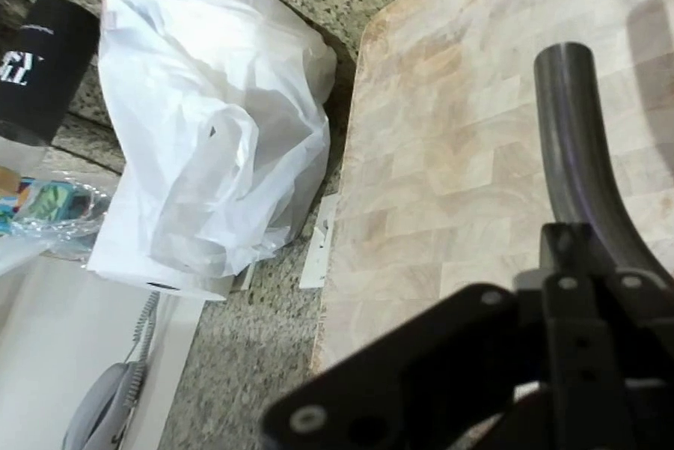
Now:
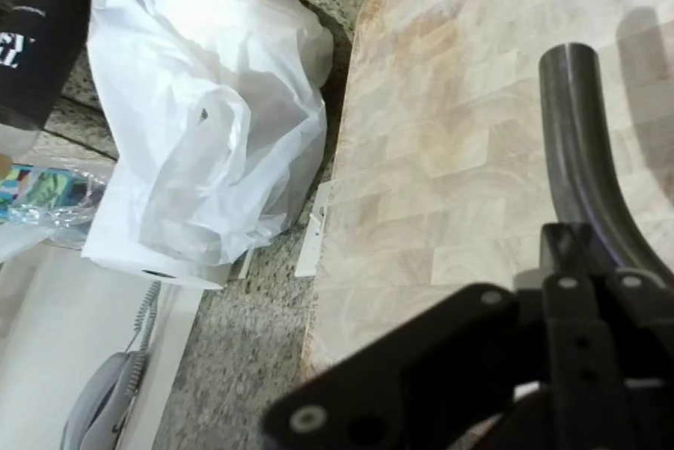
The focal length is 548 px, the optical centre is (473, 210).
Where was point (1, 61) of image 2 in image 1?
[11, 78]
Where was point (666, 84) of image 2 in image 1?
[662, 113]
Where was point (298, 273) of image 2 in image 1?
[302, 285]
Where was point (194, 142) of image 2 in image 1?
[203, 159]
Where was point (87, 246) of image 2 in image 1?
[92, 259]
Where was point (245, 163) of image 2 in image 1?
[252, 178]
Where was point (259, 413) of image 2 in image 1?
[260, 417]
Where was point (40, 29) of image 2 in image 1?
[48, 48]
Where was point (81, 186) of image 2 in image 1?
[81, 199]
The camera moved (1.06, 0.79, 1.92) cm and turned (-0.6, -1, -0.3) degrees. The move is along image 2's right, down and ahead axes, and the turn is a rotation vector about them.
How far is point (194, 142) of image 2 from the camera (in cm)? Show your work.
In image 1: (203, 159)
Lens distortion: small
Corrected for the turn = (203, 159) rotated by (0.6, 1, 0.3) degrees = (215, 152)
Disparity in x = 215 - 194 = 21 px
Pixels from centre = 215 - 473 = -258 px
Depth = (focal length * move right - pixels from centre * move ahead) / disparity = (548 * 1.06 - (-258) * 1.92) / 21 = (580.88 - (-495.36)) / 21 = 1076.24 / 21 = 51.2 cm
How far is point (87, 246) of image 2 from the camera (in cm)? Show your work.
In image 1: (92, 259)
Lens distortion: small
Corrected for the turn = (92, 259) rotated by (0.6, 1, 0.3) degrees = (106, 251)
Disparity in x = 106 - 87 = 19 px
Pixels from centre = 106 - 473 = -367 px
Depth = (focal length * move right - pixels from centre * move ahead) / disparity = (548 * 1.06 - (-367) * 1.92) / 19 = (580.88 - (-704.64)) / 19 = 1285.52 / 19 = 67.7 cm
